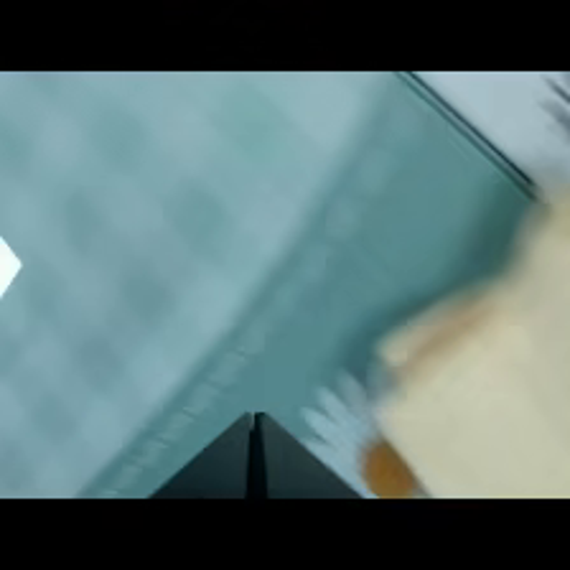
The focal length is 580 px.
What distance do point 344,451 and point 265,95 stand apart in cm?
25.3

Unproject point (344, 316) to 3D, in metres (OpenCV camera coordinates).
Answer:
(0.067, 0.000, 0.402)

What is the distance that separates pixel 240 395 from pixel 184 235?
12.7cm

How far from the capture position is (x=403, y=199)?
1.249ft

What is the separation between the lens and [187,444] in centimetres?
46.4

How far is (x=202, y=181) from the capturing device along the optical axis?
0.411 m

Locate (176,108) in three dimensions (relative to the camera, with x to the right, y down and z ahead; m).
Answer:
(-0.049, -0.145, 0.405)

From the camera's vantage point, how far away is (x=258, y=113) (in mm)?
397

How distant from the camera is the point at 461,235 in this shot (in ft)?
1.216

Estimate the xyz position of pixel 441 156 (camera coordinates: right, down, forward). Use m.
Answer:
(0.123, -0.102, 0.370)

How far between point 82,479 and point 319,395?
229mm

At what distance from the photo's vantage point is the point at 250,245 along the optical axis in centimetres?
40.8

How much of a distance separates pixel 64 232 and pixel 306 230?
0.637ft

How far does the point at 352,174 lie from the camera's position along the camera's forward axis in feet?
1.280

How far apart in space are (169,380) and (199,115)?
0.650 ft

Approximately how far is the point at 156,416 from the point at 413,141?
0.920ft

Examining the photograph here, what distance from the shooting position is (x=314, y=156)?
39.0cm

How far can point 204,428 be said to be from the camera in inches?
17.97
